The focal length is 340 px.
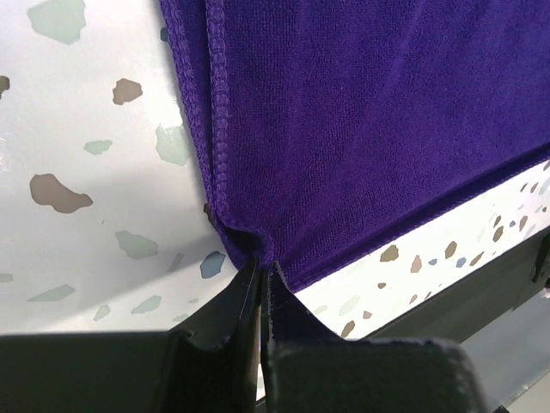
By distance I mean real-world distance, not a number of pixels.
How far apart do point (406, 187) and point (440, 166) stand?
0.029m

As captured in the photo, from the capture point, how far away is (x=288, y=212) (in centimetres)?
16.3

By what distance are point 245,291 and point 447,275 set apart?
25.5 cm

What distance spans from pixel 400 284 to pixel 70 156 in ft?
0.783

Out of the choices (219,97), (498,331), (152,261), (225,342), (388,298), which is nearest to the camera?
(225,342)

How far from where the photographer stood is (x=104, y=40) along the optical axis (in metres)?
0.103

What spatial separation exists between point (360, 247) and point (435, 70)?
0.104 metres

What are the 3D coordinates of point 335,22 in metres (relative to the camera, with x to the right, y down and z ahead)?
(0.022, -0.075, 0.134)

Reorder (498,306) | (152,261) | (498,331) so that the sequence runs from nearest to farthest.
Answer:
(152,261) → (498,306) → (498,331)

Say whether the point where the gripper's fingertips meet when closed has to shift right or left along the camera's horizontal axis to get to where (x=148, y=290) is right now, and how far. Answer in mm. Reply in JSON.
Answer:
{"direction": "left", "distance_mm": 52}

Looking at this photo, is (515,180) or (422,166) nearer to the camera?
(422,166)

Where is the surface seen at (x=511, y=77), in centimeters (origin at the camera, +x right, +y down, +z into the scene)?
(14.3, -8.1, 20.5)

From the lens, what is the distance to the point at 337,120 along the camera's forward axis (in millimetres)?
156

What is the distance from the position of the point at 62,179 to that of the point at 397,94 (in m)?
0.152

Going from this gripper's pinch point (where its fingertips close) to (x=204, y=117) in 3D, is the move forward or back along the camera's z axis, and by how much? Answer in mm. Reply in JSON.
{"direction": "back", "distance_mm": 23}

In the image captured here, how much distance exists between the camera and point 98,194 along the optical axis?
12.2 centimetres

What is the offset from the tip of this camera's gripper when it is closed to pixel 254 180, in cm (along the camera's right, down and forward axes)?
(-0.3, -3.7, 0.0)

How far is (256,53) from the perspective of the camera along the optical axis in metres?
0.125

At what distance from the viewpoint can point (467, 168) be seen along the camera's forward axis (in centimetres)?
22.2

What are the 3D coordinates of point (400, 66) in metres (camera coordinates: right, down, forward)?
(0.058, -0.069, 0.160)

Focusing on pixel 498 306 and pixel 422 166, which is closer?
pixel 422 166

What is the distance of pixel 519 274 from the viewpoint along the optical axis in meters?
0.382

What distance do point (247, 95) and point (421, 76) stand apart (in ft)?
0.317

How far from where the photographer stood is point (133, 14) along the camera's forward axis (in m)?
0.103

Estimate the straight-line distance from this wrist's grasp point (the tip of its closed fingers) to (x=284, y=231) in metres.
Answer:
0.024

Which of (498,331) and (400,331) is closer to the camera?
(400,331)

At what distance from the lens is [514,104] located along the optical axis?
8.55 inches
